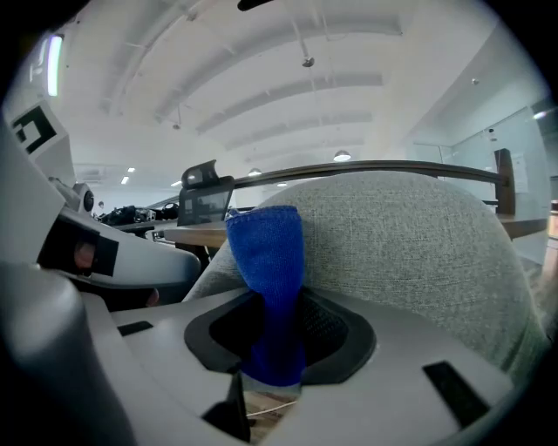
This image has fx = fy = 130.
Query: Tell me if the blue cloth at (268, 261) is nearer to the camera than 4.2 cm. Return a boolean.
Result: False
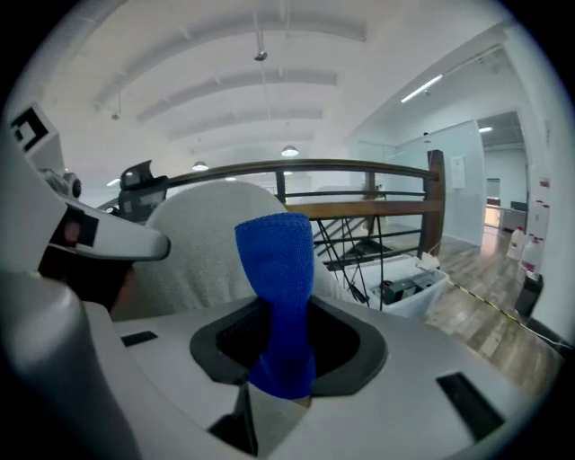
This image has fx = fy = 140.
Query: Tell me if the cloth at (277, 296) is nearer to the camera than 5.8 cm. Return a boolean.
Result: False
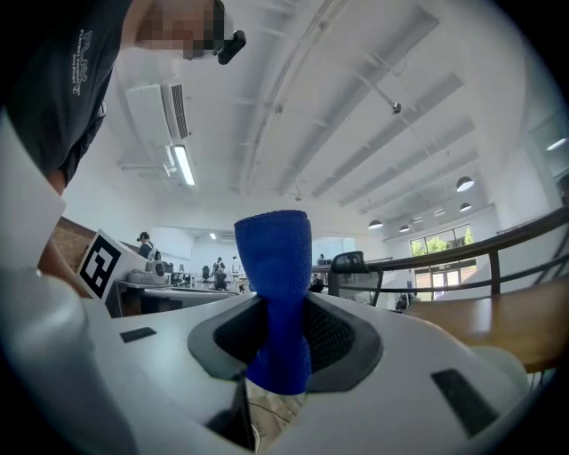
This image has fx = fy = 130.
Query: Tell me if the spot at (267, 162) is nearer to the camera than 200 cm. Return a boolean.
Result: False
